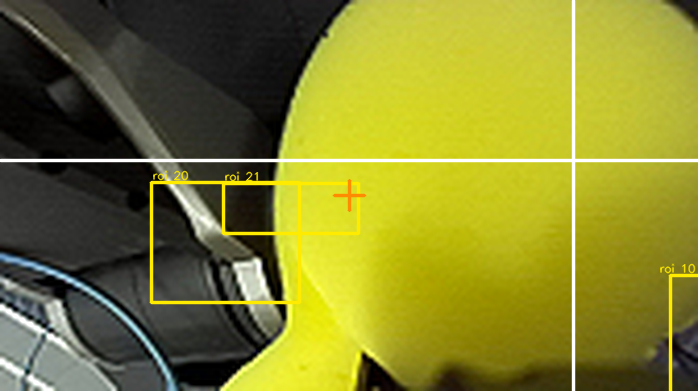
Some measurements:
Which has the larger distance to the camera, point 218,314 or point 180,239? point 218,314
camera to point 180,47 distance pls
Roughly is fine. 12 inches
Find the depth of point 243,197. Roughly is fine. 7 inches
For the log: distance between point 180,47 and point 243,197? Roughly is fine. 8 inches
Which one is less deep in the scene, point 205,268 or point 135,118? point 135,118
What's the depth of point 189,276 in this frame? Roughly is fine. 7 inches
